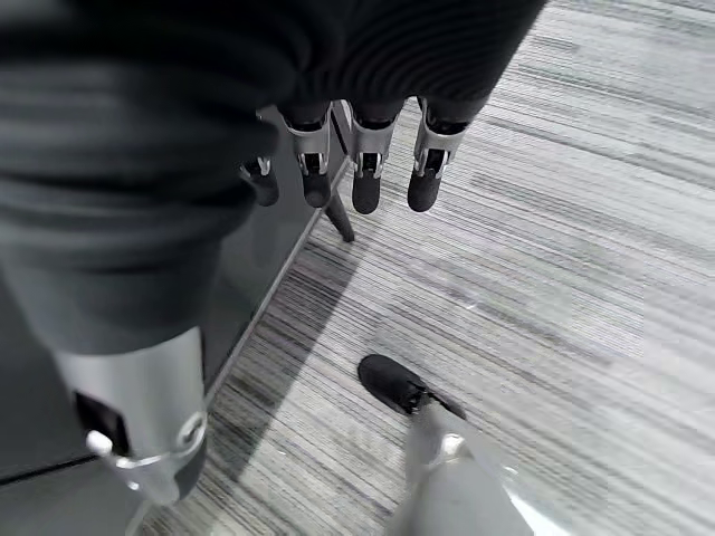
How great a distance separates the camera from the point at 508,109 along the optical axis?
2.129 feet

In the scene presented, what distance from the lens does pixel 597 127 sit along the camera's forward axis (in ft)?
1.977

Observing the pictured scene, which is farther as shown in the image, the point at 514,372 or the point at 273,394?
the point at 273,394

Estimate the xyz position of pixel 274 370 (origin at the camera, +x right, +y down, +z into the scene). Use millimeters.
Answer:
(-118, 151, 626)

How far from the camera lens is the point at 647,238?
0.543m

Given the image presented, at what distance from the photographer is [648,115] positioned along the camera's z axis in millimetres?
586

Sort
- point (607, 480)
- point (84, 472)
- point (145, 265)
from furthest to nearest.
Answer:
point (607, 480) → point (84, 472) → point (145, 265)

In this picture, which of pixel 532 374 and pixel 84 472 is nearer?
pixel 84 472

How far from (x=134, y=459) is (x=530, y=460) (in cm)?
57.6

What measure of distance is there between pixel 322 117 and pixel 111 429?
12.7 centimetres

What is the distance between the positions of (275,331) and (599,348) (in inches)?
20.35

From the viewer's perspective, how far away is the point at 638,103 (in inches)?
23.43

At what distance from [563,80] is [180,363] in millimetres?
814

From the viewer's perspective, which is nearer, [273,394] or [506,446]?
[506,446]

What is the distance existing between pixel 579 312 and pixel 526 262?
0.105 m

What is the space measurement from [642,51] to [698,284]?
425mm

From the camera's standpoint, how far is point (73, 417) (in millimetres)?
254

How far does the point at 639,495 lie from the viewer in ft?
1.533

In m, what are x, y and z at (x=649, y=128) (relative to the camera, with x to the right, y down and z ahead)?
(0.514, -0.261, 0.581)

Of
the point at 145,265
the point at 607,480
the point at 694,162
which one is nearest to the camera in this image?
the point at 145,265

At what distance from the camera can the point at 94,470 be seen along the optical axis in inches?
11.81

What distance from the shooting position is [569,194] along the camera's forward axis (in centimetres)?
58.7

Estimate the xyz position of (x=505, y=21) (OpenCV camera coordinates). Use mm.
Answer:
(34, -55, 73)
